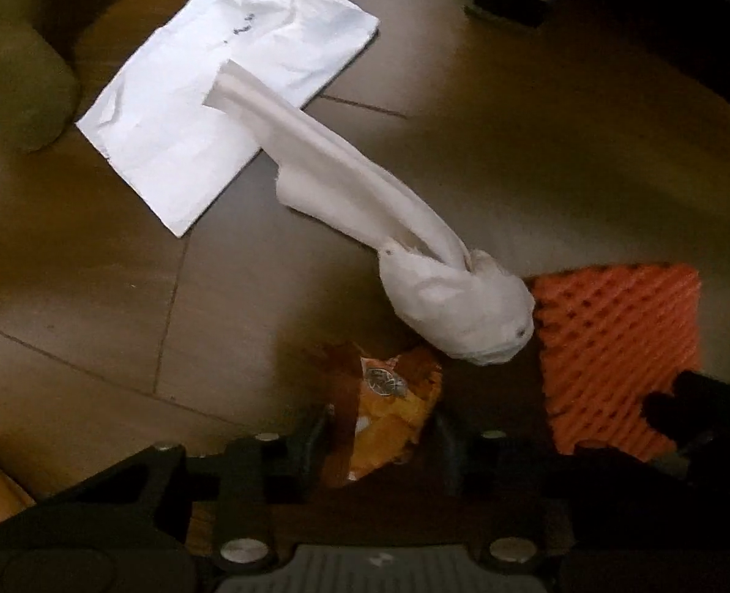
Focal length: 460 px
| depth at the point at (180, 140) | 17.9 cm |
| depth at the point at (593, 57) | 17.4 cm |
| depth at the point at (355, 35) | 17.4 cm |
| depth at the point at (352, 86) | 17.7 cm |
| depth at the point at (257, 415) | 18.7 cm |
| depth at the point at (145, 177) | 18.0 cm |
